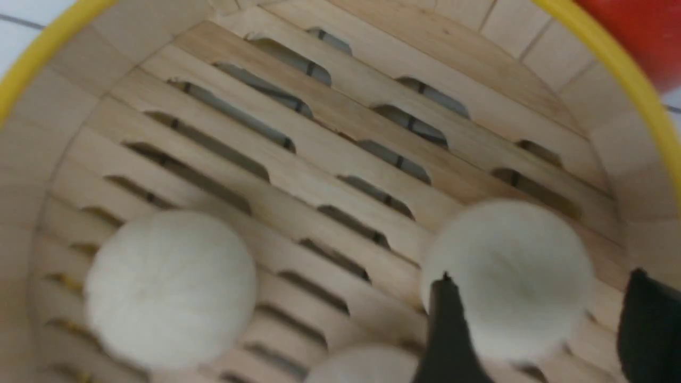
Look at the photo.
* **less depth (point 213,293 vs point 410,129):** Point 213,293.
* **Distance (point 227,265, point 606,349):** 12 centimeters.
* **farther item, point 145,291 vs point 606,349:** Point 606,349.
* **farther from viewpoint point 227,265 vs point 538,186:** Point 538,186.
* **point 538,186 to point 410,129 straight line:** 5 centimeters.
